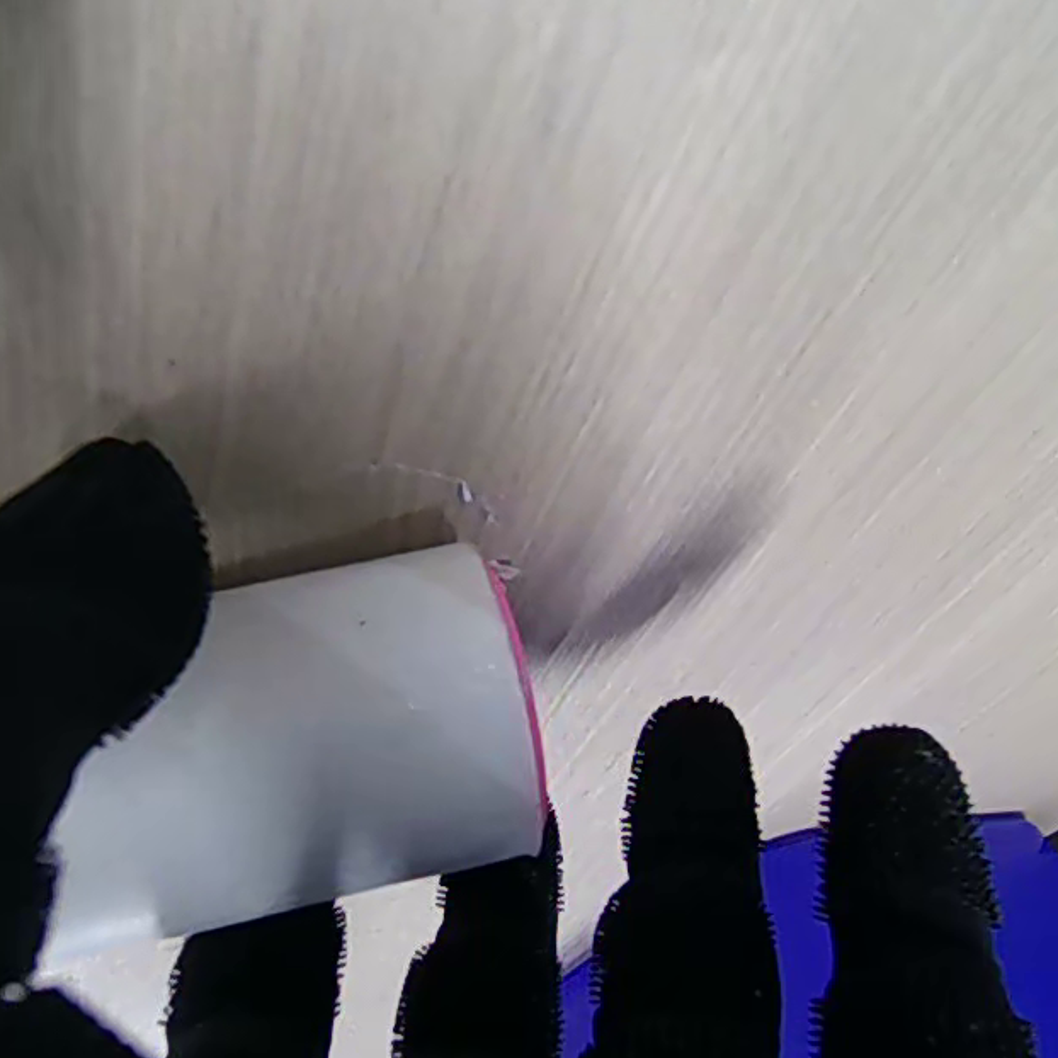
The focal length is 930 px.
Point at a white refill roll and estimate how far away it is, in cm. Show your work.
Location: (327, 773)
Endpoints: (234, 591), (305, 904)
Size in the image = √((305 − 234)² + (904 − 591)²) = 321 px
Physical size ≈ 4.1 cm
Distance from the camera = focal length × physical size ÷ size in the image = 930 × 4.1 ÷ 321 = 11.9 cm
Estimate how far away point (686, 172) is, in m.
0.097
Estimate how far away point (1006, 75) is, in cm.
9.7
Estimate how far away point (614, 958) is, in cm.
12.7
